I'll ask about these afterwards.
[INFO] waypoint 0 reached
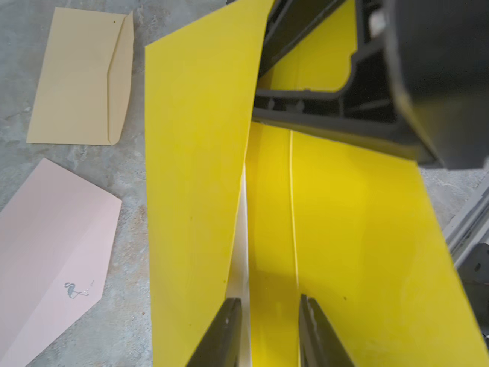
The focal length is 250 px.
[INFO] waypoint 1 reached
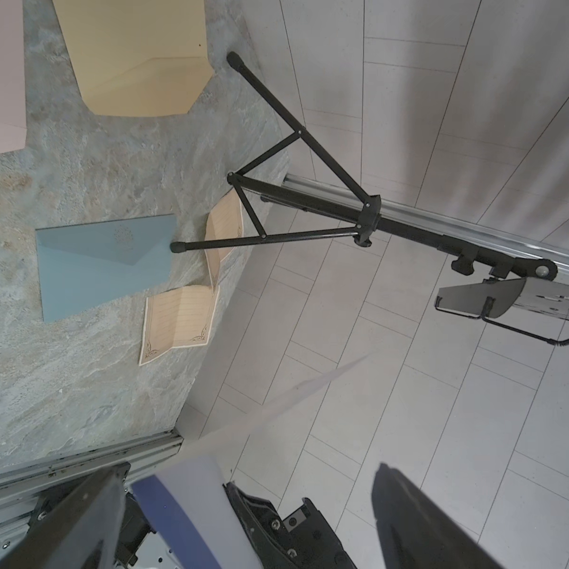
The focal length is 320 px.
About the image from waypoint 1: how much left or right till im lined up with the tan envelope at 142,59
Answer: 12.5cm to the left
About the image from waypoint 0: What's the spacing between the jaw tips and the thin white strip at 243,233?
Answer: 3.0cm
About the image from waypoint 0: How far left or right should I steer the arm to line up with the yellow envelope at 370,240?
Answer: 3.6cm to the right
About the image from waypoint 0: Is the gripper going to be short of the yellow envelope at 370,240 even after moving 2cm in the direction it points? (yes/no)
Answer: no
